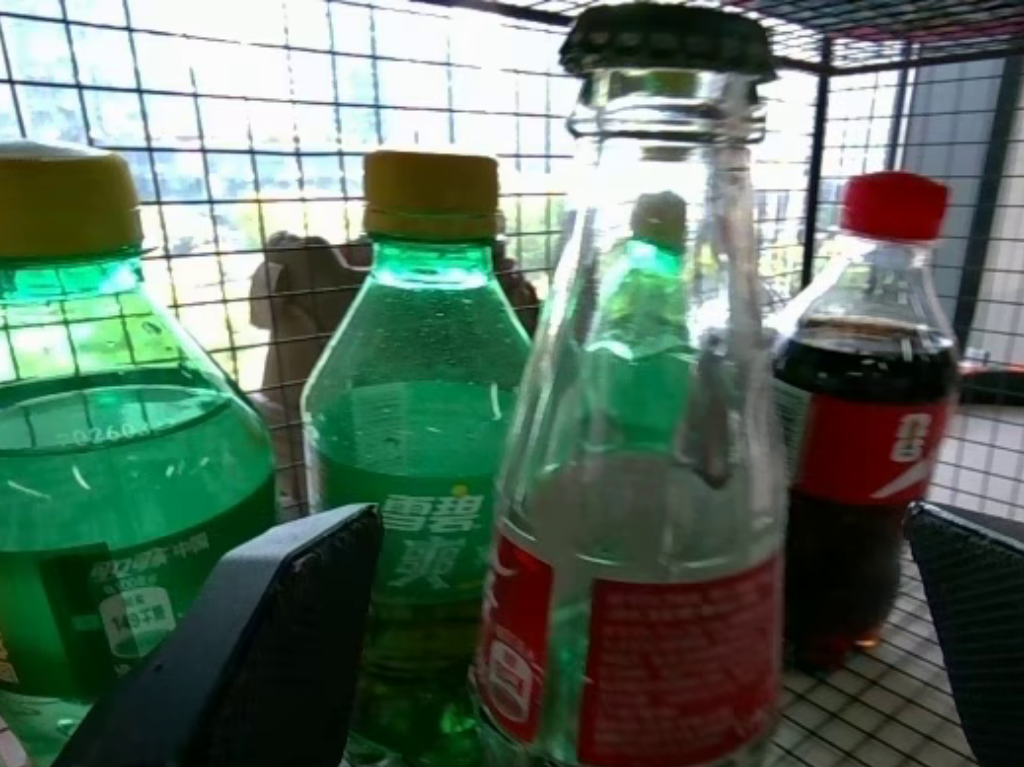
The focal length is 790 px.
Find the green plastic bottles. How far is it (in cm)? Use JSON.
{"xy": [411, 452], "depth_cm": 16.9}
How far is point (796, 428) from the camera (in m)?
0.240
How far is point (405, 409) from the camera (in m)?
0.170
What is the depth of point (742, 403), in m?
0.117
